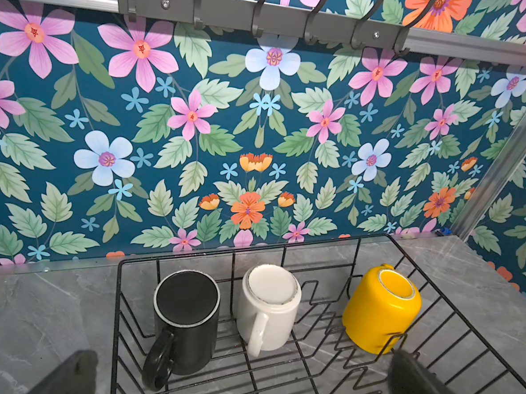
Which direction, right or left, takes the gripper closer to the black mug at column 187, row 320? Left.
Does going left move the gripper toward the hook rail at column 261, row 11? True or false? False.
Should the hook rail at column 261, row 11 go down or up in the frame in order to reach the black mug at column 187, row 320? Down.
